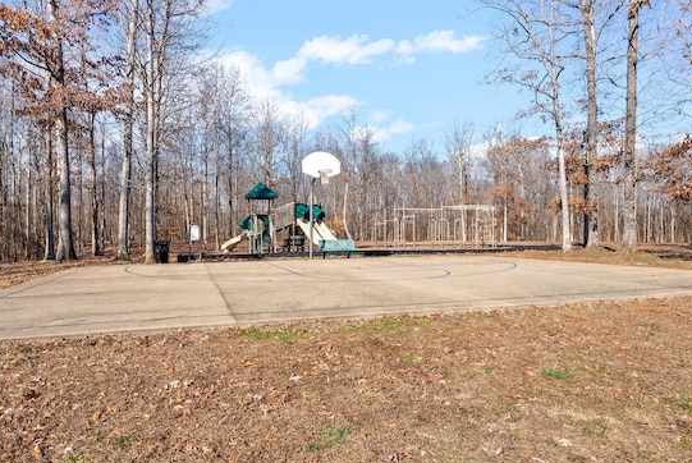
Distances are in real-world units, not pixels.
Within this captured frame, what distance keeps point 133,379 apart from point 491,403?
2746 mm

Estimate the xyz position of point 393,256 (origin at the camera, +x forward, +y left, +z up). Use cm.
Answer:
(1725, -193, -102)

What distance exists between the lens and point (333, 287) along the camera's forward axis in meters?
7.82

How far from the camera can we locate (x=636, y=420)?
108 inches

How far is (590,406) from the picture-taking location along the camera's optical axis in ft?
9.67

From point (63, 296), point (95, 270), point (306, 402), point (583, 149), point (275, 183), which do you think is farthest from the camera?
point (275, 183)

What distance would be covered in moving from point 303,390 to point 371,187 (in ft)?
148

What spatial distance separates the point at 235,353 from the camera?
3.94 meters

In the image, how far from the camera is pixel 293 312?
5.53 meters

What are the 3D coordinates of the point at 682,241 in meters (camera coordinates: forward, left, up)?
(40.29, -31.78, -0.92)

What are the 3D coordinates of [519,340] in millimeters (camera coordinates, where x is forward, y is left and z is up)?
(4400, -1804, -1136)

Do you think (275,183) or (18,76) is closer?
(18,76)

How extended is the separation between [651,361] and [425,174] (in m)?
49.0

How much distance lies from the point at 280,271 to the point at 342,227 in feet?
94.1

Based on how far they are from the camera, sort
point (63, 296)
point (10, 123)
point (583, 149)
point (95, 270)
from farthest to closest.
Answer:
point (10, 123) > point (583, 149) > point (95, 270) > point (63, 296)

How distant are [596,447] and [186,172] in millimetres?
28912

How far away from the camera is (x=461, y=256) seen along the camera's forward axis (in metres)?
16.9

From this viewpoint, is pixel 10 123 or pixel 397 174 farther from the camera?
pixel 397 174

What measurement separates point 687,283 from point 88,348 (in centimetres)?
982

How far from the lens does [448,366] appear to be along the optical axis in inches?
144

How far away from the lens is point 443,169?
170 ft

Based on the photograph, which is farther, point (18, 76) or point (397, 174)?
point (397, 174)

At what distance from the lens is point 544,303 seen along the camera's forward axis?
6248 mm
